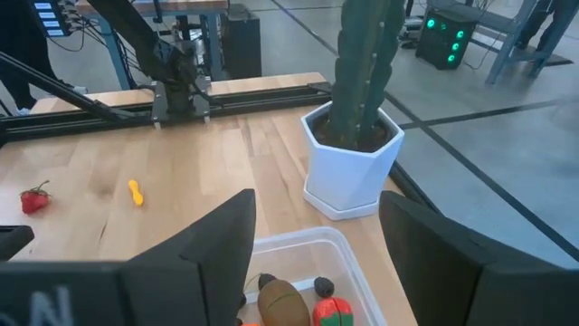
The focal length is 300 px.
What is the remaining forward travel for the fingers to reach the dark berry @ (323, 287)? 7.1 in
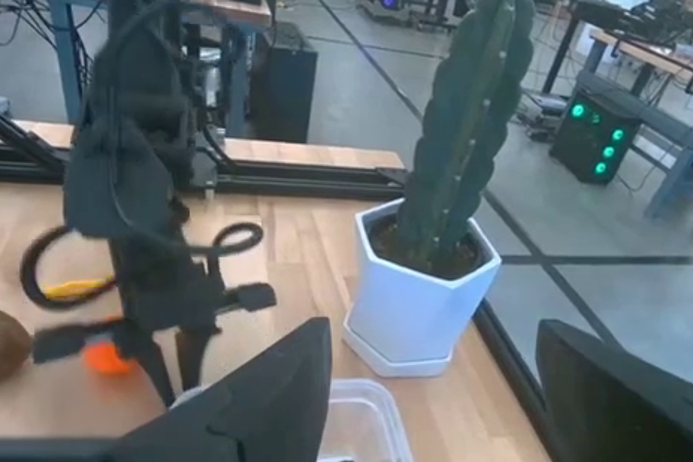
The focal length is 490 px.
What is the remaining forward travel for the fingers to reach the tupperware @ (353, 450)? 9.2 in
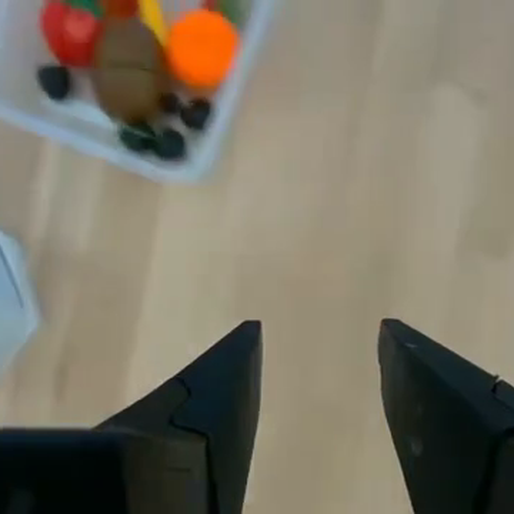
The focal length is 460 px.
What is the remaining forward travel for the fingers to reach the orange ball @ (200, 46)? 10.2 in
